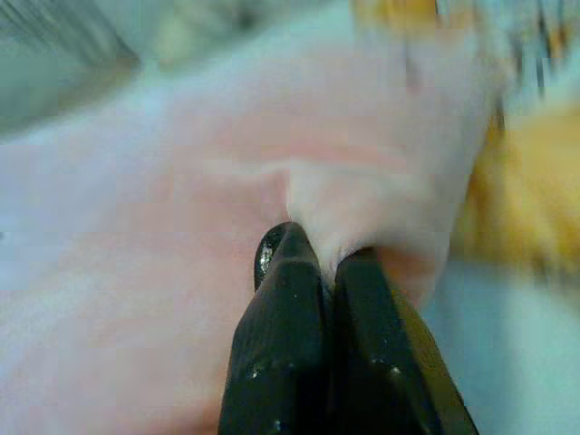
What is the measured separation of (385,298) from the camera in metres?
0.066

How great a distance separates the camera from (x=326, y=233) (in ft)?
0.266

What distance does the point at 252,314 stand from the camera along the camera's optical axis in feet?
0.219

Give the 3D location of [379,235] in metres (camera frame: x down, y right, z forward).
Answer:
(0.004, 0.020, 0.081)

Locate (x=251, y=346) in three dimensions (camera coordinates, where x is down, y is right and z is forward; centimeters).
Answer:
(2.2, -0.6, 6.1)

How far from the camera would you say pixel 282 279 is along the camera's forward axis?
0.226 feet

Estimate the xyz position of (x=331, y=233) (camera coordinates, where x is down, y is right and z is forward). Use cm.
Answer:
(0.4, 0.9, 8.0)

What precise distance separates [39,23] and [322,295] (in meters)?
1.237

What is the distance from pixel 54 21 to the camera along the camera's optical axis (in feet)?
3.305

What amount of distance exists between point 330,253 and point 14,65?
1129 millimetres

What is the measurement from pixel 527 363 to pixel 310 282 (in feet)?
0.530

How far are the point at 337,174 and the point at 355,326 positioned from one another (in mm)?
47

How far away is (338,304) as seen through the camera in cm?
6.9

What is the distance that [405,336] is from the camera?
0.060 metres

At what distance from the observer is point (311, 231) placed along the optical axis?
83 mm

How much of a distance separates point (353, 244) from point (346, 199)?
1.3 centimetres

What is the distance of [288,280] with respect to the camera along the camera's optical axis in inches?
2.69

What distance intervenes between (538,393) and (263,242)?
0.503ft
